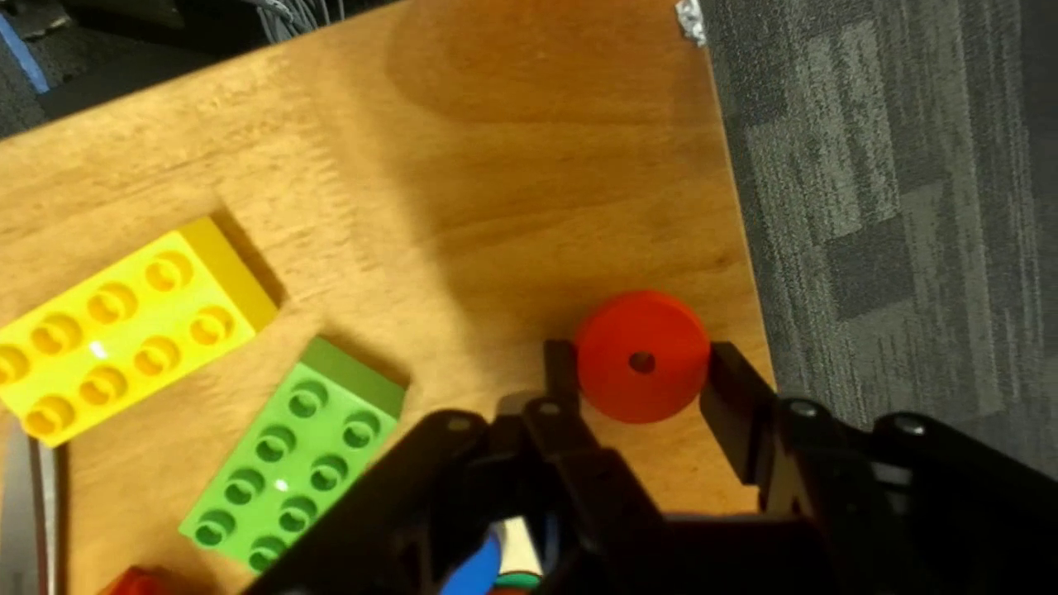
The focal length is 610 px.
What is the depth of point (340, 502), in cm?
9.7
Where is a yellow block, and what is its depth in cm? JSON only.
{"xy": [132, 330], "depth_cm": 14.8}
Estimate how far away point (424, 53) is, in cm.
15.1
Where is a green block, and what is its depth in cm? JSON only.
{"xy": [288, 463], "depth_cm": 16.4}
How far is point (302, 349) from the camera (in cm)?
17.4
